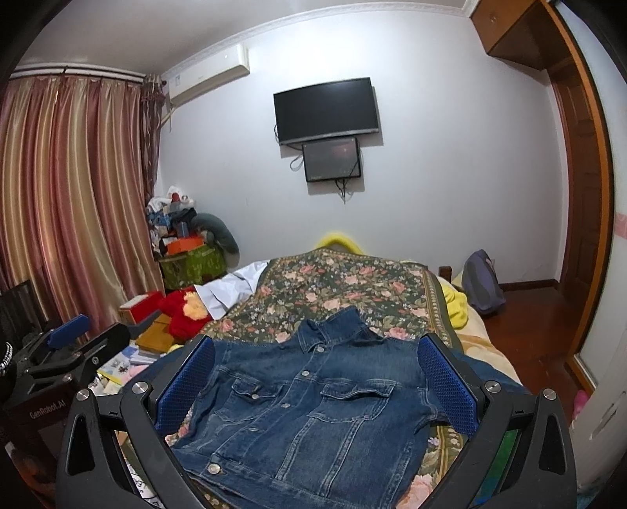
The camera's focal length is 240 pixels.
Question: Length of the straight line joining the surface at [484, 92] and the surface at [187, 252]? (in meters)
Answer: About 2.639 meters

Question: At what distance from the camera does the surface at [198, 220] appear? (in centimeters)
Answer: About 172.6 centimeters

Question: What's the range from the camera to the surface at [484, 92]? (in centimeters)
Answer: About 115.5 centimeters

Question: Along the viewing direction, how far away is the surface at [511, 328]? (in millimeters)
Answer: About 1169 millimeters

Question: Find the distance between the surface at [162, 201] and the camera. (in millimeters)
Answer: About 1814 millimeters

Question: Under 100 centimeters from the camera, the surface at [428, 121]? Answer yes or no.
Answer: No

